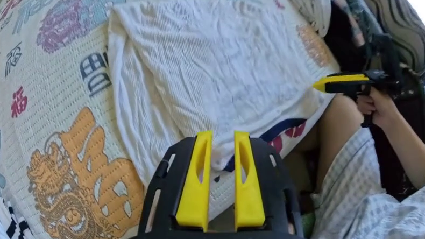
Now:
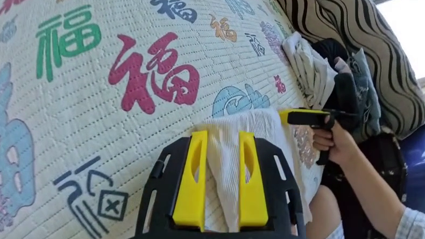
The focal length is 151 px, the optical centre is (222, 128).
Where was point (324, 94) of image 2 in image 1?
[324, 17]
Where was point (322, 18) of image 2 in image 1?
out of view
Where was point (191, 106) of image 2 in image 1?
out of view
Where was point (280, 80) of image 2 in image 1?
[279, 3]
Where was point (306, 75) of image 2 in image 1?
[305, 5]
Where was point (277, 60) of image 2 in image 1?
out of view
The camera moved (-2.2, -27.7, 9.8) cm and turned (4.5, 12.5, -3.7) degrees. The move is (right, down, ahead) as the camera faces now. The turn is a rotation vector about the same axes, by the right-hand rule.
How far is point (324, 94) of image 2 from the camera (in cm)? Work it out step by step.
Match in image 1: (324, 17)
Lens distortion: too large to triangulate
Depth ≈ 46.6 cm
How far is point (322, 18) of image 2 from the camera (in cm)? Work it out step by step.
Match in image 1: out of view, so can't triangulate
Depth ≈ 62.2 cm
